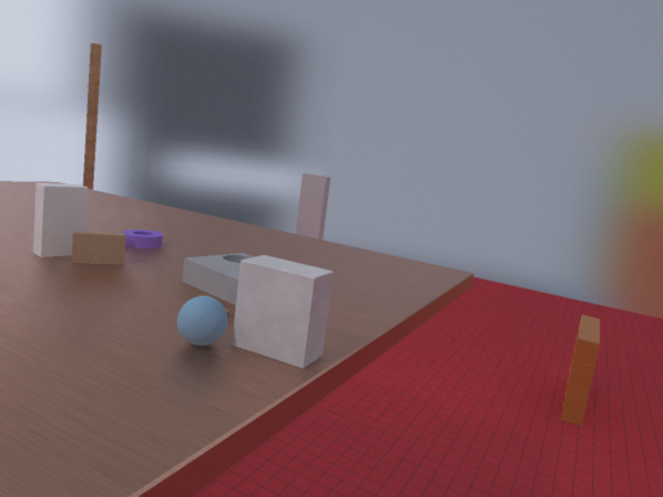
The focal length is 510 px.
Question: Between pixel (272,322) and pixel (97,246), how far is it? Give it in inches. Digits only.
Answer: 14

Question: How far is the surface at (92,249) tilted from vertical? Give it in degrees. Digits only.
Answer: 0

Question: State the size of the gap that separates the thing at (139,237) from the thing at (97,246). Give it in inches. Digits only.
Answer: 4

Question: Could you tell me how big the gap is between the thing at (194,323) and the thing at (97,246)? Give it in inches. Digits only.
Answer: 11

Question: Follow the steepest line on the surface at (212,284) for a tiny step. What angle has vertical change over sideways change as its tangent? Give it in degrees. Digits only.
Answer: 90

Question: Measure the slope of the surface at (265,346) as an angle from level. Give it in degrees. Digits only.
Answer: 90

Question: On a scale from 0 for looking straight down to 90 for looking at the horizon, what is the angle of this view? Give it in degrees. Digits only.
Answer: 80

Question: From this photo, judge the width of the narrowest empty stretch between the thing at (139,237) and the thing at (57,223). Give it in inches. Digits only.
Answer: 3

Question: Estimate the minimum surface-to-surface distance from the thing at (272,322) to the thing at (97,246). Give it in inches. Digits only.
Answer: 12

